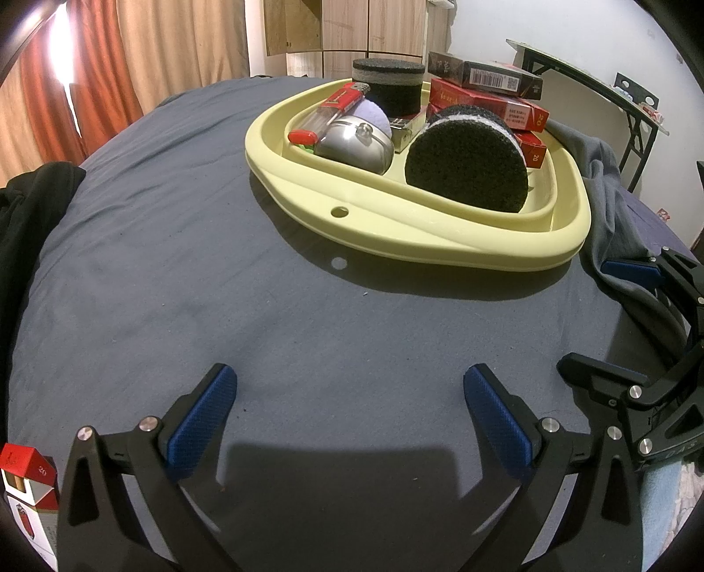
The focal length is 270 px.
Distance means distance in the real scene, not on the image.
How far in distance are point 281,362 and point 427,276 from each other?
8.7cm

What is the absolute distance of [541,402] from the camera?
0.332 feet

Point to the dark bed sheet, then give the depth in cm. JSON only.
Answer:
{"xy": [185, 263], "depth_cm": 14.7}

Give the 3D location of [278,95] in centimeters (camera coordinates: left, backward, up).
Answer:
(10.3, -31.5, 28.9)

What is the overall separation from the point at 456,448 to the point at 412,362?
0.146 ft

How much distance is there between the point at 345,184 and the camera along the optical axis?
12.3 centimetres

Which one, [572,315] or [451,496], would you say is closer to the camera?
[451,496]

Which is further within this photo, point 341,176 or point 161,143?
point 161,143

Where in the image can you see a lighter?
(339, 103)

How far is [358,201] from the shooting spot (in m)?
0.119

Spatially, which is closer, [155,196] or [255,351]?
[255,351]

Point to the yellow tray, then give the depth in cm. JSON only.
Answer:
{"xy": [440, 246], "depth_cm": 10.7}

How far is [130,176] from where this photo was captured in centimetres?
21.7

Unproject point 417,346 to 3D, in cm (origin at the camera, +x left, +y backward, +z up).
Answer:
(-3.2, -12.0, -2.6)

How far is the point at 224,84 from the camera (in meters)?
0.414

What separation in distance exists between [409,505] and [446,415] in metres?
0.042

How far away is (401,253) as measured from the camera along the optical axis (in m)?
0.113

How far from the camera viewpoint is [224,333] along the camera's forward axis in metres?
0.122

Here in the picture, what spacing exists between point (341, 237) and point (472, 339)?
80 millimetres

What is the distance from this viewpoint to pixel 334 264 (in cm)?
14.6
